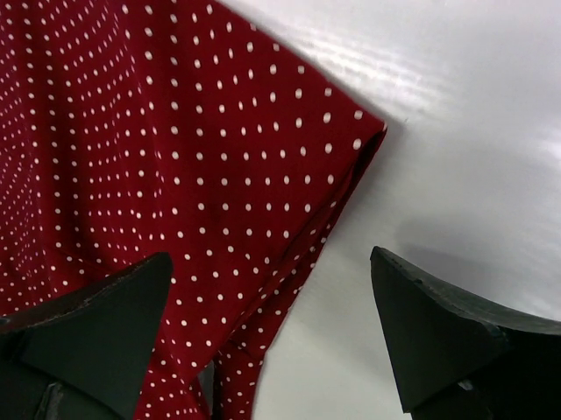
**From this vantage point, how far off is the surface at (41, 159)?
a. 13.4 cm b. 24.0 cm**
b.

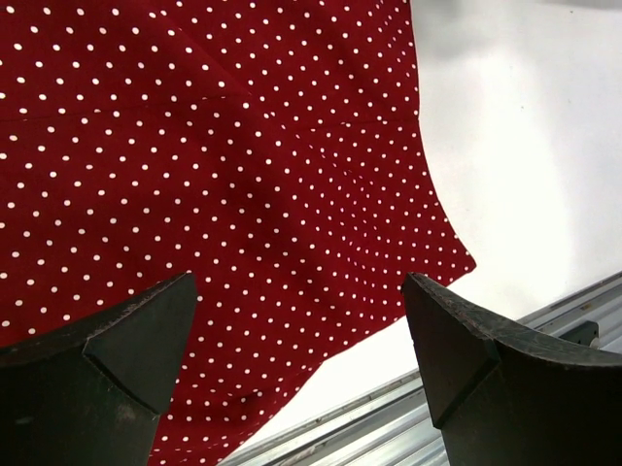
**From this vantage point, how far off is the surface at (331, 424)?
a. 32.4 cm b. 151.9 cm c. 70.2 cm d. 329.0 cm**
a.

